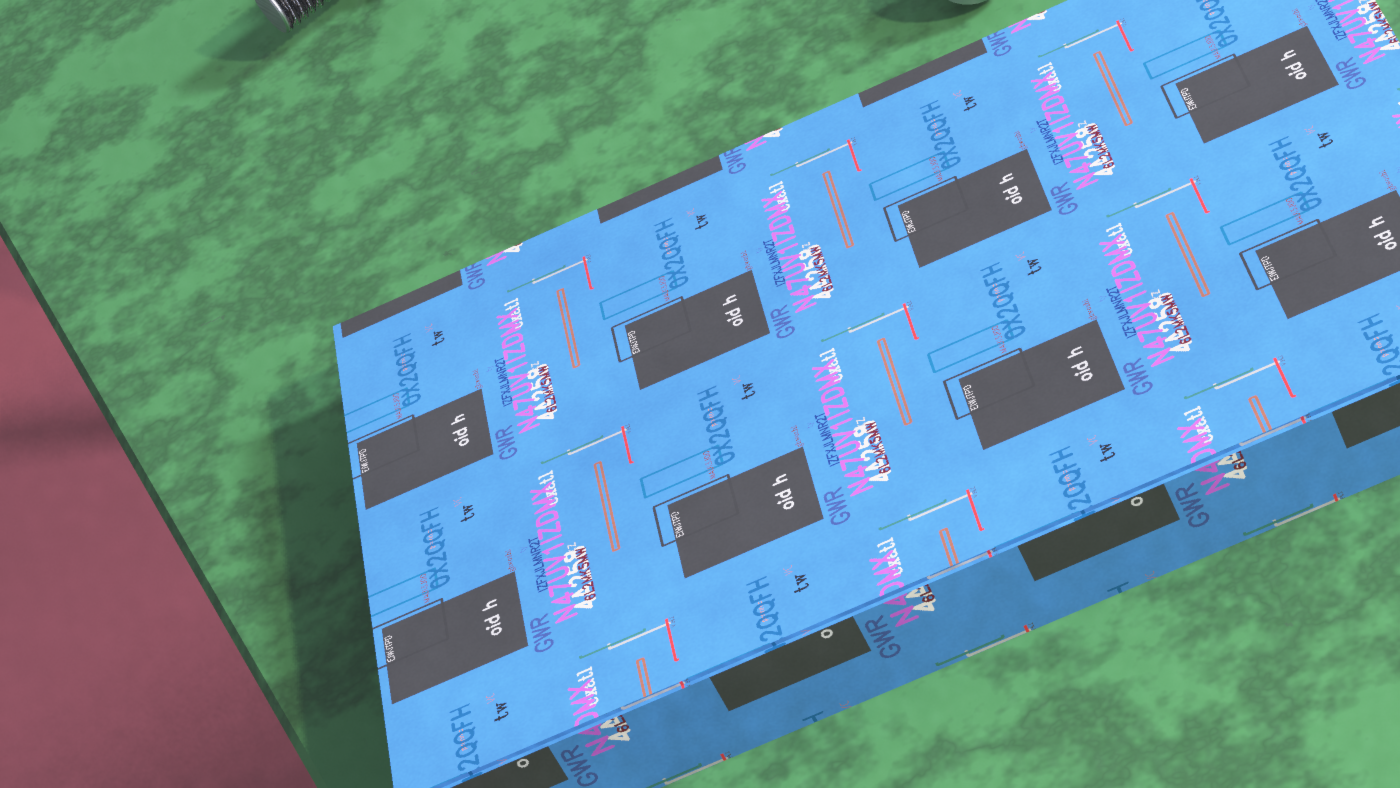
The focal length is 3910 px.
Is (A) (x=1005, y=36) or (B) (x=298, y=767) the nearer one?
(A) (x=1005, y=36)

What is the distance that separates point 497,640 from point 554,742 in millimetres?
36

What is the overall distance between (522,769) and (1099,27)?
0.22 meters

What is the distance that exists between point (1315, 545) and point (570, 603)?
149mm

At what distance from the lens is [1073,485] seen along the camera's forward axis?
2.456ft

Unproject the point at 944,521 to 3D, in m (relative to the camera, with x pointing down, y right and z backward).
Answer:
(0.025, 0.047, -0.756)

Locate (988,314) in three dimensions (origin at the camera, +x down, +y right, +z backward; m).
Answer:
(-0.016, 0.059, -0.798)

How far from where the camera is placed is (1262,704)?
71.8 centimetres

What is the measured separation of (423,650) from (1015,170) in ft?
0.53

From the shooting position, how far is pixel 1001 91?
85.3 centimetres

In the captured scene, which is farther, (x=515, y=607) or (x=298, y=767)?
(x=298, y=767)

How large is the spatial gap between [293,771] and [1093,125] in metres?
1.06

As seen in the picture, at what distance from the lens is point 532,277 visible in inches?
34.35

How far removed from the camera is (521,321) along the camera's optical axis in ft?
2.83

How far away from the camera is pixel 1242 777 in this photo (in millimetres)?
706

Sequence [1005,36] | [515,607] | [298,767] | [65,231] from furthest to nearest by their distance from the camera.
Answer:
1. [298,767]
2. [65,231]
3. [1005,36]
4. [515,607]

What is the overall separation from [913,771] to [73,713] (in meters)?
1.25

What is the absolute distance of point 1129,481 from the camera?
743 mm

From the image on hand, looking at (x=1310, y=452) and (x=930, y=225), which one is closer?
(x=1310, y=452)

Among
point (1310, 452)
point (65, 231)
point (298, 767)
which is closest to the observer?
point (1310, 452)

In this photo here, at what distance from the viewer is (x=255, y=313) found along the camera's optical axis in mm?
949

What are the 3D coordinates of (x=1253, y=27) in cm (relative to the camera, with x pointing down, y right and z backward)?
(-7.8, 11.8, -83.4)

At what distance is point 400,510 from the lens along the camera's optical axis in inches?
32.61
